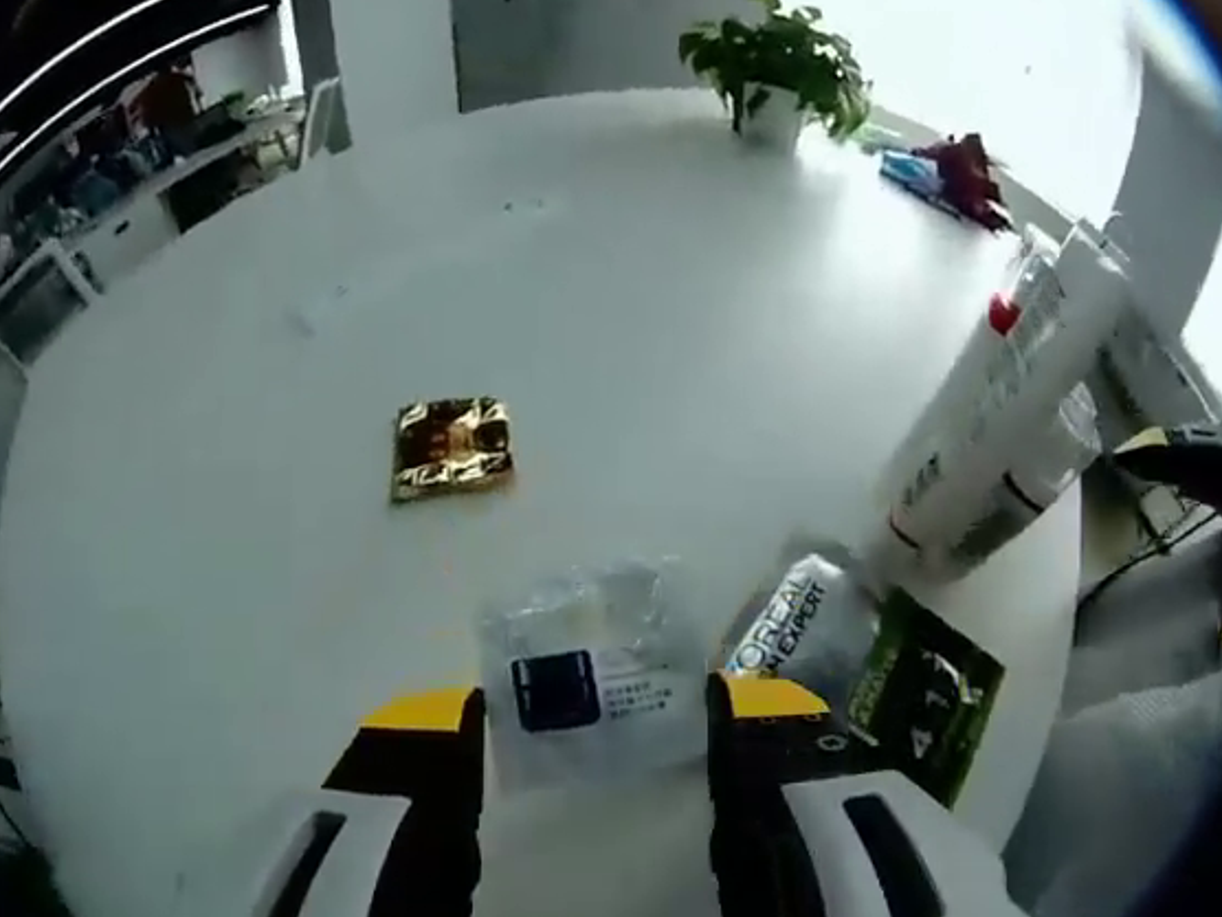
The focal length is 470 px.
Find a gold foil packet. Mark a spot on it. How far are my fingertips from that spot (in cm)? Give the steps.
Where the fingertips would meet: pixel (568, 648), depth ≈ 12.4 cm
Gold foil packet: pixel (451, 440), depth ≈ 24.1 cm
Ahead = object depth − fingertip depth = 24.1 − 12.4 = 11.7 cm
Right of the fingertips ≈ -6.4 cm
Down from the fingertips ≈ -6.5 cm
Distance = √(ahead² + right² + down²) = √(11.7² + (-6.4)² + (-6.5)²) = 14.8 cm
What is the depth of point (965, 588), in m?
0.19
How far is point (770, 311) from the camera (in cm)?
32.0
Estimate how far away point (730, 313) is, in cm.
31.5
